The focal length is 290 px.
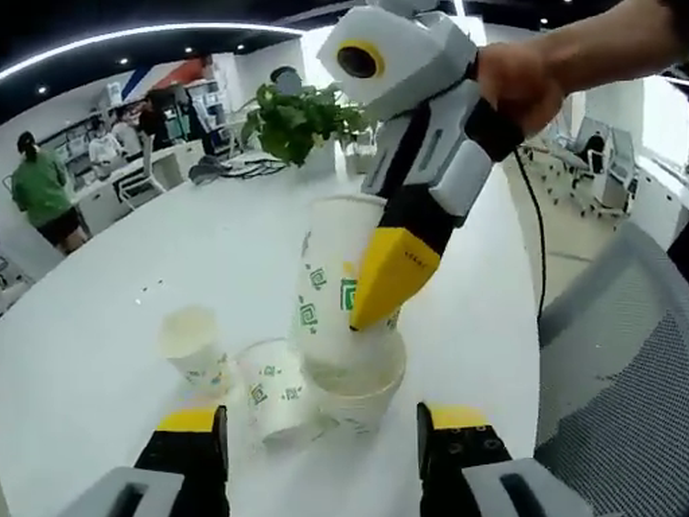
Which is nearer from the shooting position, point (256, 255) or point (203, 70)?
point (256, 255)

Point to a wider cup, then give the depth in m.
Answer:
(358, 383), 0.156 m

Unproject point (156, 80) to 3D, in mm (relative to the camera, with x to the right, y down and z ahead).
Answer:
(-3646, -3717, 3960)

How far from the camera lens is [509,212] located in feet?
1.859

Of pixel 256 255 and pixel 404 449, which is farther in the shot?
pixel 256 255

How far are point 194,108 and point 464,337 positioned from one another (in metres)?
4.561

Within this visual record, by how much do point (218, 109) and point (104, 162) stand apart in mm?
3016

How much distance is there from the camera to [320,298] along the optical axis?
137 millimetres

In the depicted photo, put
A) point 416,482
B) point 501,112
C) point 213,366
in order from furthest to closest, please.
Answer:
point 213,366, point 416,482, point 501,112

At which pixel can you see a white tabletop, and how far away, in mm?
[124, 342], 320 mm

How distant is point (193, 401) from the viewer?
251mm

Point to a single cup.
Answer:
(193, 345)

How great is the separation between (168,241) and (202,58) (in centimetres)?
654.9

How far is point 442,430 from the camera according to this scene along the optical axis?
0.265ft

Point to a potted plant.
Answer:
[300, 119]

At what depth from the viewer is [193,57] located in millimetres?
4383

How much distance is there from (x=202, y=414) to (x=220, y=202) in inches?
30.03

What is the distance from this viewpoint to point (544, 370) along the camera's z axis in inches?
11.14

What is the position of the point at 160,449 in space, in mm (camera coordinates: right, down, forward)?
(-56, 59, 60)

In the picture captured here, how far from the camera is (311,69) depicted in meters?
5.140

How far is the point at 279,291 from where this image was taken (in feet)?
1.316
